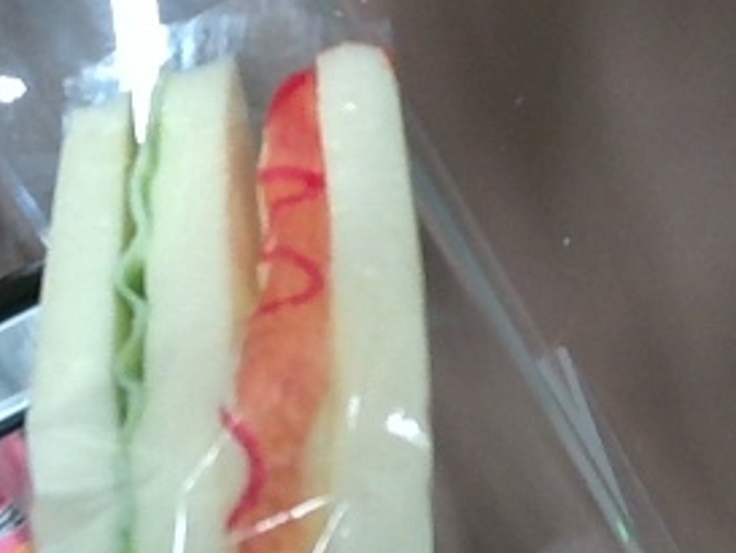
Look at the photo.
Input: I'm wondering how far the point at (63, 349) is from the point at (524, 289). Measure in cm.
Output: Around 27.3 cm
Input: How far is the point at (63, 349) from me, looking through this camera? Measure in cm.
Output: Around 12.2 cm
Input: Tell me the distance from the viewpoint to the sandwich at (241, 476). Measure in cm.
Output: Around 11.2 cm
Input: Can you tell how far the point at (691, 505) is from the camera? Measure in cm.
Output: Around 40.5 cm
Input: Roughly how far is the point at (225, 168) from the sandwich at (241, 476) in the actual scene? Measure in cm.
Output: Around 4.1 cm
Input: Does the camera see the point at (225, 168) from a shorter distance than the point at (718, 101)? Reply YES or NO.
Output: YES
Input: what is distance between the point at (718, 101) and the point at (281, 257)
Measure in cm.
Output: Around 27.1 cm
Input: How far from the camera would you say the point at (98, 397) is? Measure in cm.
Output: Around 11.9 cm
